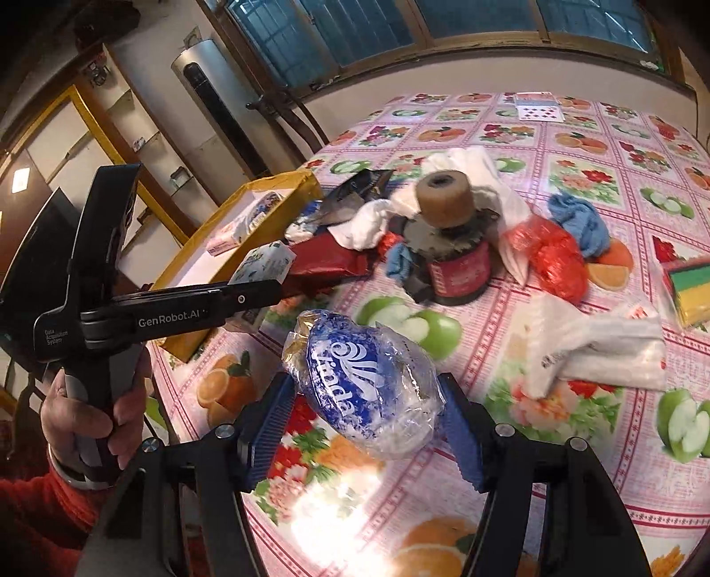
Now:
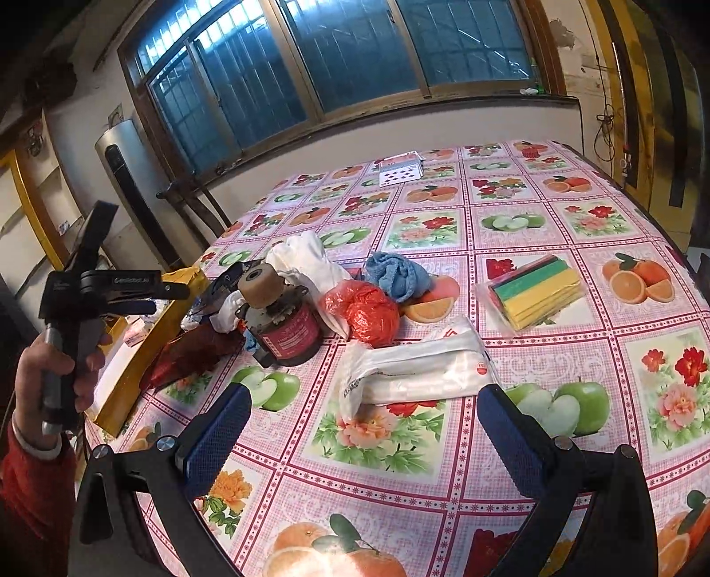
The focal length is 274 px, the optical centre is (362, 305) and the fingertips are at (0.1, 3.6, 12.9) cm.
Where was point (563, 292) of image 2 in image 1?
out of view
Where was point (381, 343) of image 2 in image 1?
[574, 304]
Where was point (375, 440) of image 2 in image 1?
[553, 422]
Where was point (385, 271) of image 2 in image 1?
[573, 216]
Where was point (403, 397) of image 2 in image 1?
[592, 375]
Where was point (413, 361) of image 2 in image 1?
[622, 340]
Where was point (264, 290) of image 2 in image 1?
[455, 204]
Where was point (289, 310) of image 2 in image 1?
[475, 237]
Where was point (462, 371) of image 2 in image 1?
[649, 360]
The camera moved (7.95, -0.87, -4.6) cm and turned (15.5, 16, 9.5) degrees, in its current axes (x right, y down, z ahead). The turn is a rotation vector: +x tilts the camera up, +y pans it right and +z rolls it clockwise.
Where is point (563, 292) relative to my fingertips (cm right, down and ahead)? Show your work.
Match in image 1: out of view, so can't triangulate
Estimated depth ≈ 18.3 cm
Right of the camera ≈ 16.8 cm
Down from the camera ≈ -1.1 cm
From the fingertips = (right, down, depth) − fingertips = (16.8, -1.1, 18.3) − (0.1, 3.6, 12.9) = (16.7, -4.7, 5.4) cm
Between the fingers? no
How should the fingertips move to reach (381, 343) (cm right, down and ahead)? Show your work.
Match in image 1: (574, 304)
Lens distortion: too large to triangulate
Estimated depth ≈ 21.8 cm
Right of the camera = (x − centre x) × depth ÷ focal length = (381 − 362) × 21.8 ÷ 274 = 1.5 cm
Down from the camera = (y − centre y) × depth ÷ focal length = (343 − 305) × 21.8 ÷ 274 = 3.0 cm
From the fingertips = (right, down, depth) − fingertips = (1.5, 3.0, 21.8) − (0.1, 3.6, 12.9) = (1.4, -0.6, 8.9) cm
Between the fingers? no
